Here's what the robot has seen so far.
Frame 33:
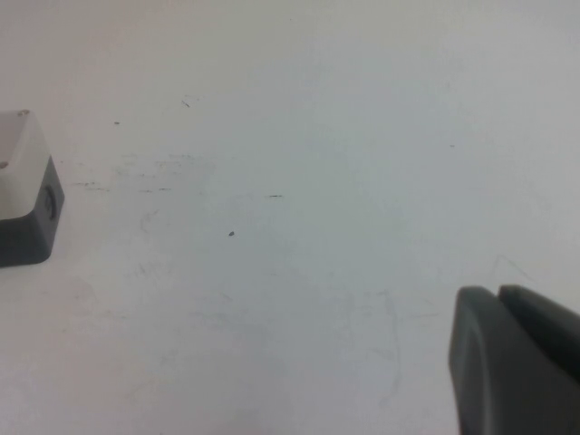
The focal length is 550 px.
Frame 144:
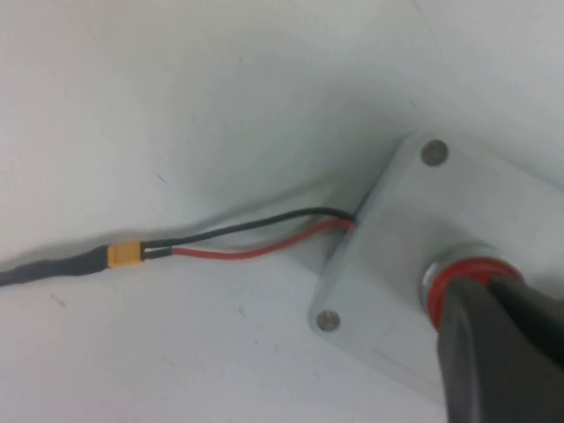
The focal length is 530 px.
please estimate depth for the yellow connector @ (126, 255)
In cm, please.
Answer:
23.7 centimeters
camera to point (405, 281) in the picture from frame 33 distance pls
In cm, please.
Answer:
30.3 centimeters
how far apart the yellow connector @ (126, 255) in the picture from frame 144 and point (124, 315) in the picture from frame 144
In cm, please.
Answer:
3.1 centimeters
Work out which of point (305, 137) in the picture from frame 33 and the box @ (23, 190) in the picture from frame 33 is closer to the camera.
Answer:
The box @ (23, 190) in the picture from frame 33
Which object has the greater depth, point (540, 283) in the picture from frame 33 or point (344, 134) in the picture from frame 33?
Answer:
Point (344, 134) in the picture from frame 33
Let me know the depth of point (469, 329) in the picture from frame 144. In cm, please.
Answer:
8.0 centimeters
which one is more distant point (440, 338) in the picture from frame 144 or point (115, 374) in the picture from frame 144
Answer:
Point (115, 374) in the picture from frame 144
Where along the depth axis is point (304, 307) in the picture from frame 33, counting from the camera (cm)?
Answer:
29.1 centimeters
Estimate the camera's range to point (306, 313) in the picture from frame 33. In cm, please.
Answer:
28.9 centimeters
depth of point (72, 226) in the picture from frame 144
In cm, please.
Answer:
24.5 centimeters
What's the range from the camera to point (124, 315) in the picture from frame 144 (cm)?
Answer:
24.8 centimeters
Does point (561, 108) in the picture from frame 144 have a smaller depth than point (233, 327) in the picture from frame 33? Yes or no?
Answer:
Yes
